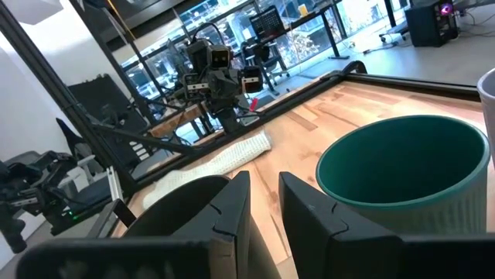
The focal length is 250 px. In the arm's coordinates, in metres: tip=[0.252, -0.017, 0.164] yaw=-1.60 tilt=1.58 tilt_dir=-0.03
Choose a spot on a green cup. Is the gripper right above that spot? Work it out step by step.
Green cup: at (403, 169)
Going straight down, the gripper lands: below the image
Error right in the image ≈ 0.076 m
Error up in the image ≈ 0.057 m
Image right, in the arm's axes = (cos(yaw), sin(yaw)) = (cos(-1.60), sin(-1.60)) = (-0.029, -1.000)
Image up, in the arm's axes = (-sin(yaw), cos(yaw)) = (1.000, -0.029)
Move = error right * image right + error up * image up = 0.076 * (-0.029, -1.000) + 0.057 * (1.000, -0.029) = (0.055, -0.078) m
Goal = tip + move = (0.252, -0.017) + (0.055, -0.078) = (0.307, -0.095) m
Distance to move = sqrt(0.055^2 + (-0.078)^2) = 0.095 m
Lined up (within 0.02 m)? 0.095 >= 0.02, so no
